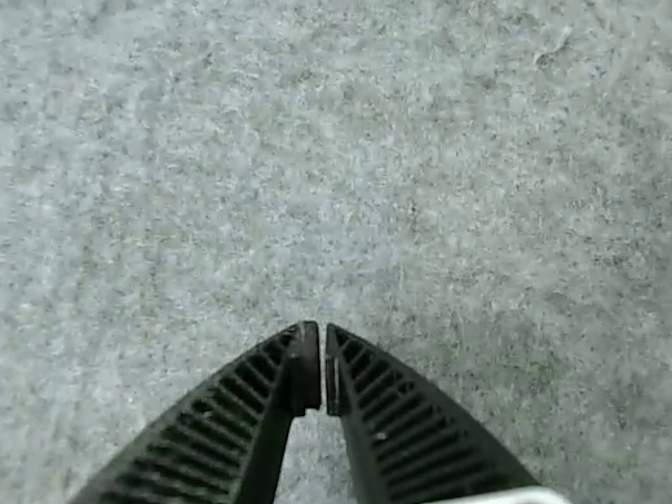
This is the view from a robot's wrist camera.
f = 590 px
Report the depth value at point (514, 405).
Its depth is about 15.0 centimeters.
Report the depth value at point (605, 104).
Its depth is about 17.0 centimeters.
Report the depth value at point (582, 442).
Its depth is about 14.6 centimeters.
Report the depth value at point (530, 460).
Its depth is about 14.7 centimeters.
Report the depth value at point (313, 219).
Its depth is about 16.9 centimeters.
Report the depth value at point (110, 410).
Its depth is about 16.1 centimeters.
